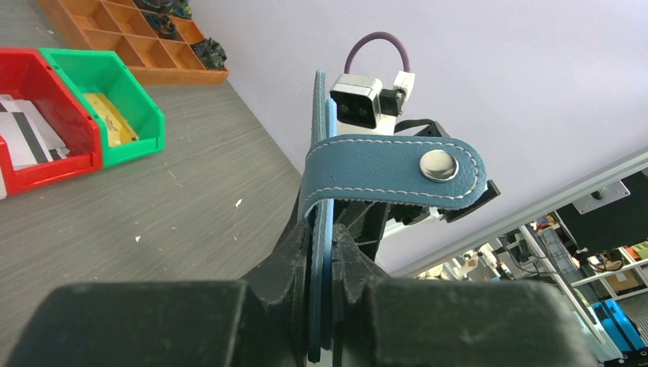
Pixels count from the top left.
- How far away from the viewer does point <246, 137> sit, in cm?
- ~86.1 cm
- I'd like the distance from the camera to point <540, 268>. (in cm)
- ~95.3 cm
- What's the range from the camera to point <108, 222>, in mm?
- ~486 mm
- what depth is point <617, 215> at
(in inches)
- ~32.5 in
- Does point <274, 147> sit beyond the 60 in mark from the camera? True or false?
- false
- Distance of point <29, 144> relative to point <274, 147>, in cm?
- ~56.1 cm
